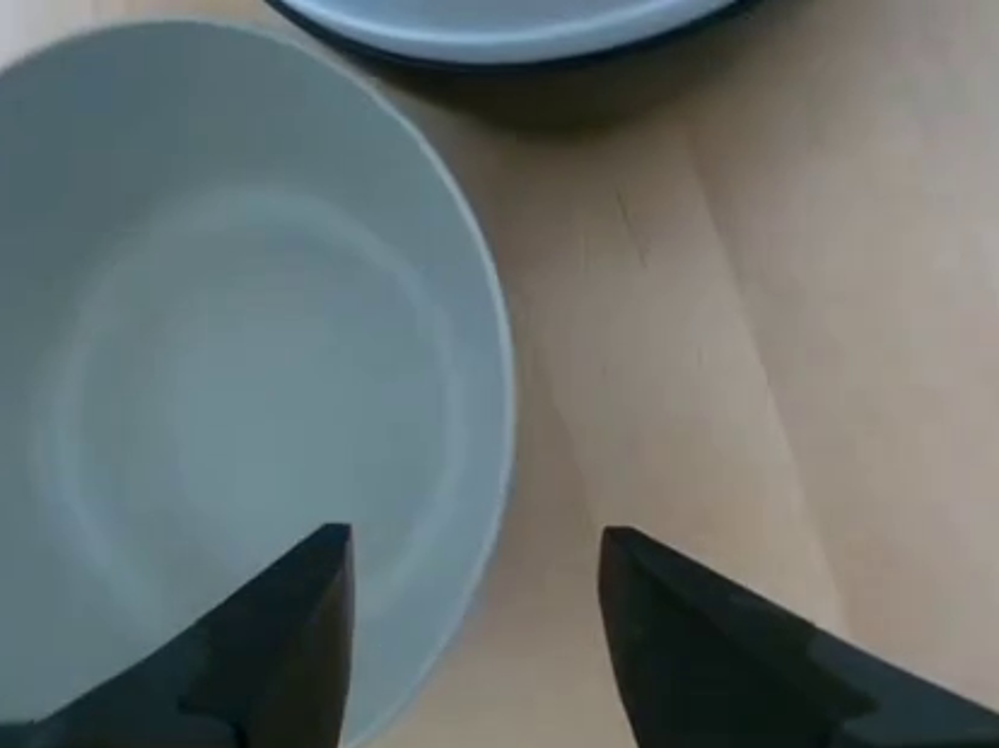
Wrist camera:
Distance from the jaw tips to the white bowl near <170, 339> along the approach axis? Report lengths in cm. Roughly is fine.
=> Approximately 11 centimetres.
aim check on the white bowl near <170, 339>, tolerance 4 centimetres
=> No.
